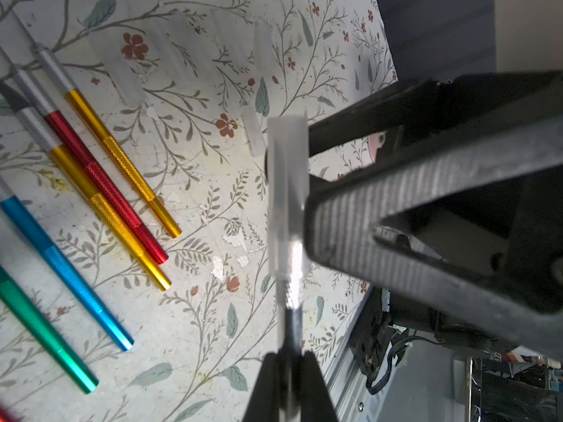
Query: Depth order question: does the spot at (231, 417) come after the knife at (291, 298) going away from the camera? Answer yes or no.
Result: Yes.
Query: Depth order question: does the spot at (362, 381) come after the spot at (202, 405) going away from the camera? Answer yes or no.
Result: Yes.
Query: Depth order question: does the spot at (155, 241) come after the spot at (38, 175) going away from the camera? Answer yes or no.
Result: Yes.
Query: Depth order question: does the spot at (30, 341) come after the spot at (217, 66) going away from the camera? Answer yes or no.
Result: No.
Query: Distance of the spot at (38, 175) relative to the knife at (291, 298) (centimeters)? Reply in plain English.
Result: Around 14.5 centimetres, point to point.
